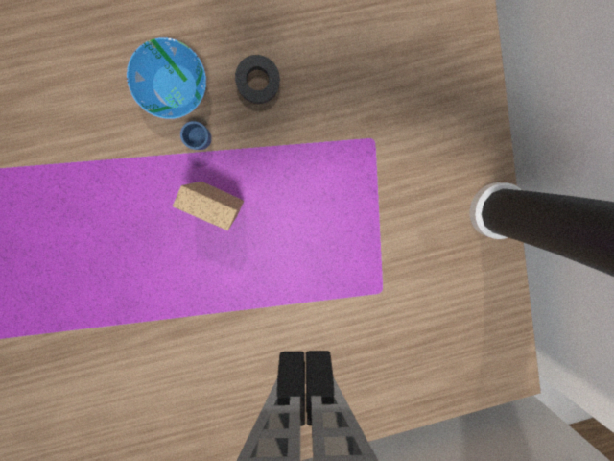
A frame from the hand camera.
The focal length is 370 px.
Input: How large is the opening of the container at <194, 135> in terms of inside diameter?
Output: about 3.1 centimetres
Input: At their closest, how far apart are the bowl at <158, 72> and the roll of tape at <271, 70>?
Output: about 4.2 centimetres
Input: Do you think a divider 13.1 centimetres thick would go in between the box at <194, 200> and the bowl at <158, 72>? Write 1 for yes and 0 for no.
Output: 0
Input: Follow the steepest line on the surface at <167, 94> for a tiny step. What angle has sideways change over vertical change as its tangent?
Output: about 90°
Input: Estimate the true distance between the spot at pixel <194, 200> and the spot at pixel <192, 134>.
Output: about 15.5 centimetres
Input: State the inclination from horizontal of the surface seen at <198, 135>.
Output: about 0°
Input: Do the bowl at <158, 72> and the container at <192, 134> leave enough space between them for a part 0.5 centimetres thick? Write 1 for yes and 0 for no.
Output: 1
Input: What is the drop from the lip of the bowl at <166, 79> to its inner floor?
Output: about 4.1 centimetres
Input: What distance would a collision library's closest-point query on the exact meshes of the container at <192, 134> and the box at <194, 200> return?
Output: about 4.5 centimetres
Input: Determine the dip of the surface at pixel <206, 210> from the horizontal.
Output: about 0°
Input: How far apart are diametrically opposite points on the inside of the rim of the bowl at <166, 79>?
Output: about 9.7 centimetres
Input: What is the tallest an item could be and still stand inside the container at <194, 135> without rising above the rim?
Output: about 3.7 centimetres
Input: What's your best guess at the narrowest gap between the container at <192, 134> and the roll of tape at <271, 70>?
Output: about 6.8 centimetres
